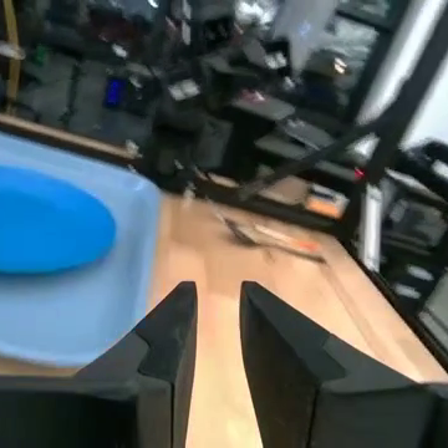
Q1. Does the tray near 44,319 lie on the left-hand or right-hand side of the gripper?
A1. left

Q2. Determine if the end effector, advanced 40 cm along its pointing direction, would still be short of the tray near 44,319.
A2. no

